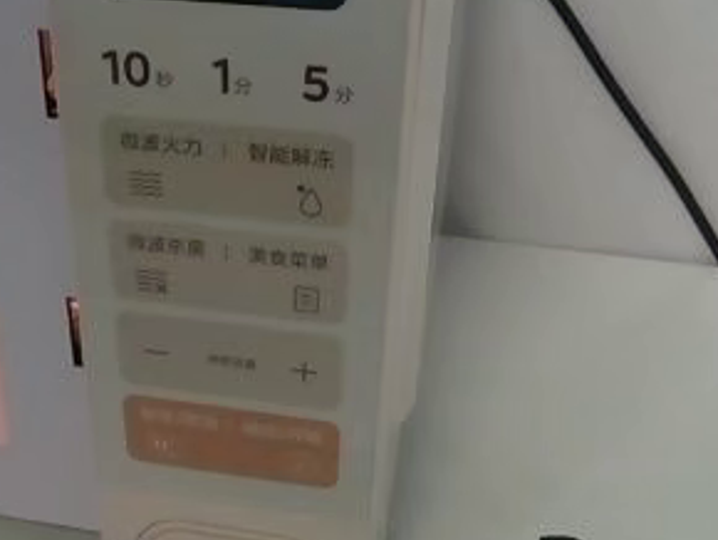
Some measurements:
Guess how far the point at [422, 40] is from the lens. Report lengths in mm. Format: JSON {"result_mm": 207}
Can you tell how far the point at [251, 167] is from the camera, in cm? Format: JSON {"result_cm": 22.0}
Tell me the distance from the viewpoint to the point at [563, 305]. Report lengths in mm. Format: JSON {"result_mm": 503}
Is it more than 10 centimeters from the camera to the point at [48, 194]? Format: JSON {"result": true}
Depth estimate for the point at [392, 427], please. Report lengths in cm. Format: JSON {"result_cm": 28.3}
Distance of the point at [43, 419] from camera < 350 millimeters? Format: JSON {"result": true}
